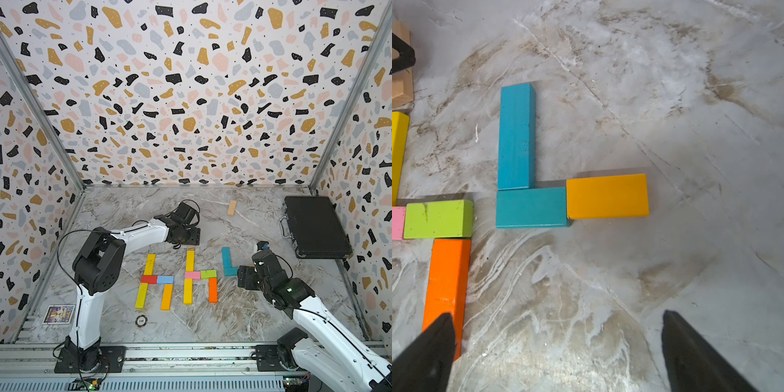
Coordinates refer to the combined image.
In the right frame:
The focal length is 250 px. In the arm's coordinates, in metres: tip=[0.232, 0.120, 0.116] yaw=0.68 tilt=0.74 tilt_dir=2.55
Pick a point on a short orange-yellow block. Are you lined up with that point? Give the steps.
Short orange-yellow block: at (607, 196)
Spot straight below the gripper: (597, 287)
Gap right in the picture: about 0.011 m
Gap up in the picture: about 0.062 m
Picture right, in the arm's axes = (cos(yaw), sin(yaw)) = (cos(0.68), sin(0.68)) = (0.778, 0.629)
Picture up, in the arm's axes = (-sin(yaw), cos(yaw)) = (-0.629, 0.778)
Move = gap right * picture right + gap up * picture up = 0.011 * (0.778, 0.629) + 0.062 * (-0.629, 0.778) = (-0.030, 0.055) m
New position = tip + move = (0.232, 0.120) + (-0.030, 0.055) = (0.202, 0.175) m
Length of the move = sqrt((-0.030)^2 + 0.055^2) = 0.063 m
Lined up (within 0.02 m)? 0.063 >= 0.02, so no
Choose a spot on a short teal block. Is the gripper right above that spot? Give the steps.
Short teal block: at (530, 208)
Spot straight below the gripper: (597, 287)
Gap right in the picture: about -0.049 m
Gap up in the picture: about 0.055 m
Picture right, in the arm's axes = (cos(yaw), sin(yaw)) = (cos(0.68), sin(0.68)) = (0.778, 0.629)
Picture up, in the arm's axes = (-sin(yaw), cos(yaw)) = (-0.629, 0.778)
Move = gap right * picture right + gap up * picture up = -0.049 * (0.778, 0.629) + 0.055 * (-0.629, 0.778) = (-0.073, 0.012) m
New position = tip + move = (0.232, 0.120) + (-0.073, 0.012) = (0.159, 0.132) m
Length of the move = sqrt((-0.073)^2 + 0.012^2) = 0.074 m
Lined up (within 0.02 m)? 0.074 >= 0.02, so no
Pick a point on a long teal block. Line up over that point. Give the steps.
Long teal block: at (516, 136)
Spot straight below the gripper: (597, 287)
Gap right in the picture: about -0.063 m
Gap up in the picture: about 0.114 m
Picture right, in the arm's axes = (cos(yaw), sin(yaw)) = (cos(0.68), sin(0.68)) = (0.778, 0.629)
Picture up, in the arm's axes = (-sin(yaw), cos(yaw)) = (-0.629, 0.778)
Move = gap right * picture right + gap up * picture up = -0.063 * (0.778, 0.629) + 0.114 * (-0.629, 0.778) = (-0.121, 0.049) m
New position = tip + move = (0.232, 0.120) + (-0.121, 0.049) = (0.111, 0.169) m
Length of the move = sqrt((-0.121)^2 + 0.049^2) = 0.131 m
Already lined up (within 0.02 m)? 0.131 >= 0.02, so no
